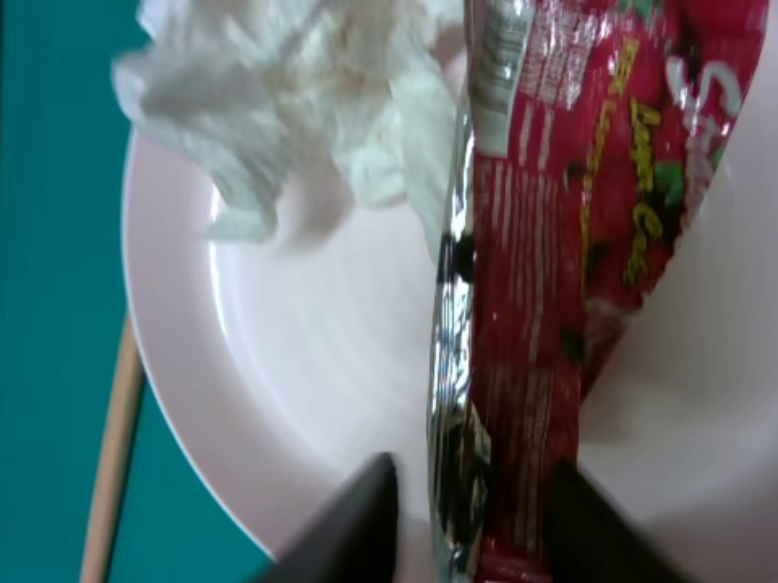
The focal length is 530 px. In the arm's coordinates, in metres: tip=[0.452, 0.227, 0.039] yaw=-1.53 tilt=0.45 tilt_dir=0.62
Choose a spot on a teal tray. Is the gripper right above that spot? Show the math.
Teal tray: at (180, 541)
Where the gripper would land: (469, 482)
Offset right in the image ≈ -0.107 m
Offset up in the image ≈ -0.051 m
Image right, in the arm's axes = (cos(yaw), sin(yaw)) = (cos(-1.53), sin(-1.53)) = (0.041, -0.999)
Image up, in the arm's axes = (-sin(yaw), cos(yaw)) = (0.999, 0.041)
Move = offset right * image right + offset up * image up = -0.107 * (0.041, -0.999) + (-0.051) * (0.999, 0.041) = (-0.055, 0.105) m
Goal = tip + move = (0.452, 0.227) + (-0.055, 0.105) = (0.397, 0.332) m
Distance to move = sqrt((-0.055)^2 + 0.105^2) = 0.119 m
Lined up (within 0.02 m)? 0.119 >= 0.02, so no
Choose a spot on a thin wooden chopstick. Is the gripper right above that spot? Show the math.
Thin wooden chopstick: at (123, 405)
Where the gripper would land: (469, 482)
Offset right in the image ≈ -0.124 m
Offset up in the image ≈ -0.007 m, after correcting for the viewing angle (in raw pixels, the point is above the landing spot)
Image right, in the arm's axes = (cos(yaw), sin(yaw)) = (cos(-1.53), sin(-1.53)) = (0.041, -0.999)
Image up, in the arm's axes = (-sin(yaw), cos(yaw)) = (0.999, 0.041)
Move = offset right * image right + offset up * image up = -0.124 * (0.041, -0.999) + (-0.007) * (0.999, 0.041) = (-0.012, 0.124) m
Goal = tip + move = (0.452, 0.227) + (-0.012, 0.124) = (0.440, 0.351) m
Distance to move = sqrt((-0.012)^2 + 0.124^2) = 0.125 m
Lined up (within 0.02 m)? 0.125 >= 0.02, so no
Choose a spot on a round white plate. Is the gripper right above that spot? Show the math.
Round white plate: at (764, 405)
Where the gripper would land: (469, 482)
Offset right in the image ≈ 0.055 m
Offset up in the image ≈ 0.010 m
Image right, in the arm's axes = (cos(yaw), sin(yaw)) = (cos(-1.53), sin(-1.53)) = (0.041, -0.999)
Image up, in the arm's axes = (-sin(yaw), cos(yaw)) = (0.999, 0.041)
Move = offset right * image right + offset up * image up = 0.055 * (0.041, -0.999) + 0.010 * (0.999, 0.041) = (0.012, -0.055) m
Goal = tip + move = (0.452, 0.227) + (0.012, -0.055) = (0.464, 0.172) m
Distance to move = sqrt(0.012^2 + (-0.055)^2) = 0.056 m
Lined up (within 0.02 m)? 0.056 >= 0.02, so no
